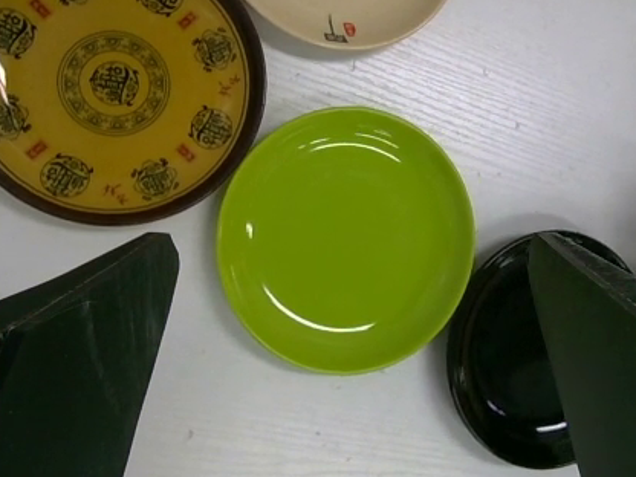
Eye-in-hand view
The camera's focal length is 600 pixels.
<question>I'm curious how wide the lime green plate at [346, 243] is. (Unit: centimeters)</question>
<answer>15.0 cm</answer>
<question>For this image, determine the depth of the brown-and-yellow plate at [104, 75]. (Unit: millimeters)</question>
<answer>309 mm</answer>
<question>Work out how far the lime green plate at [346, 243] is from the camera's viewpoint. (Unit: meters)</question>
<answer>0.348 m</answer>
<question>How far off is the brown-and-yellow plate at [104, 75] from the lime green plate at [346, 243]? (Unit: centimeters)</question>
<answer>15.9 cm</answer>
